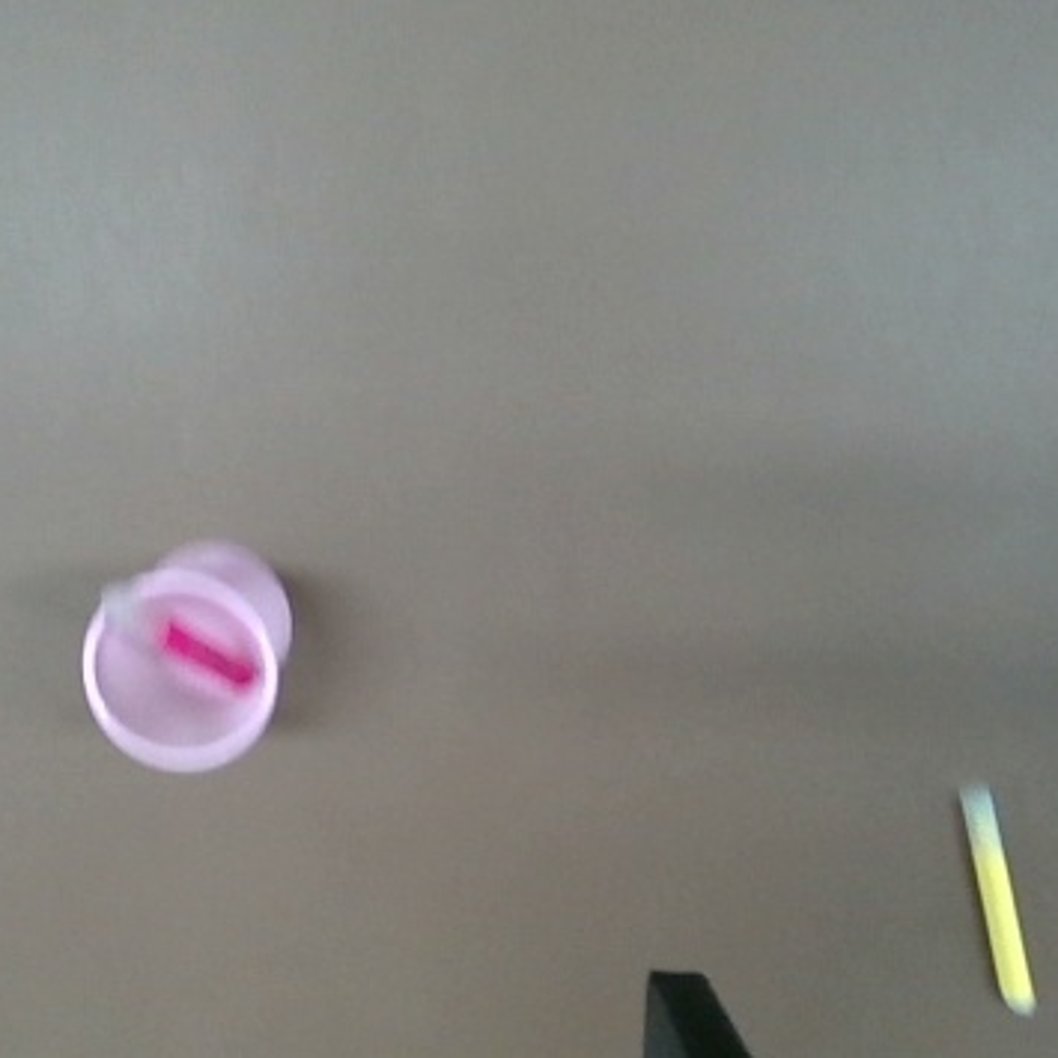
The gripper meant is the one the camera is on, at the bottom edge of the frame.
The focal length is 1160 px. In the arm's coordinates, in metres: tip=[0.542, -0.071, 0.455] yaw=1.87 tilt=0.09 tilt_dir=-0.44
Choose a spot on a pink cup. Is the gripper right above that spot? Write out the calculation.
Pink cup: pixel (168, 713)
Where the gripper would land: (411, 590)
Error right in the picture ≈ -0.121 m
Error up in the picture ≈ -0.055 m
Picture right, in the arm's axes = (cos(yaw), sin(yaw)) = (cos(1.87), sin(1.87)) = (-0.295, 0.956)
Picture up, in the arm's axes = (-sin(yaw), cos(yaw)) = (-0.956, -0.295)
Move = error right · picture right + error up · picture up = -0.121 · (-0.295, 0.956) + (-0.055) · (-0.956, -0.295) = (0.088, -0.099) m
Goal = tip + move = (0.542, -0.071) + (0.088, -0.099) = (0.630, -0.170) m
Length of the move = √(0.088² + (-0.099)²) = 0.132 m
Lined up (within 0.02 m)? 0.132 ≥ 0.02, so no
